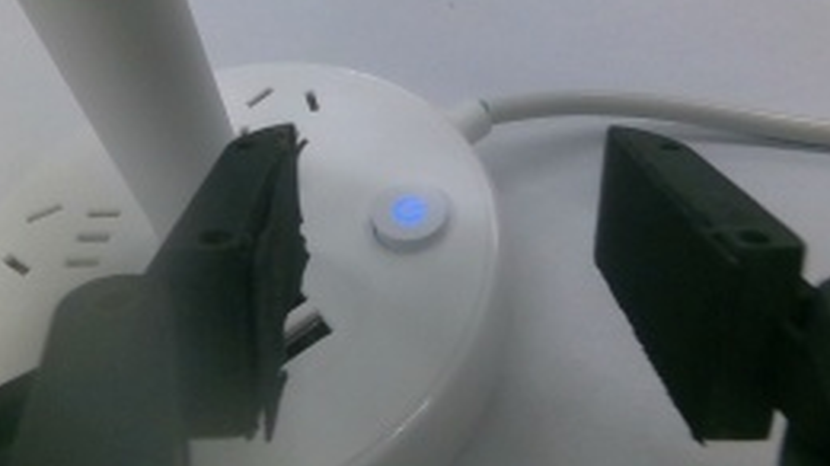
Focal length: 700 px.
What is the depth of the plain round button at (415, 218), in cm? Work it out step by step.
Real size: about 1.5 cm
Opposite edges: (371, 218), (448, 218)
Size in the image = 448 - 371 = 77 px
Distance = focal length * real size / size in the image = 700 * 1.5 / 77 = 13.6 cm
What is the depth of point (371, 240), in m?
0.14
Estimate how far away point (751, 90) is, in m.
0.20
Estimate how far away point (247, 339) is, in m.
0.07
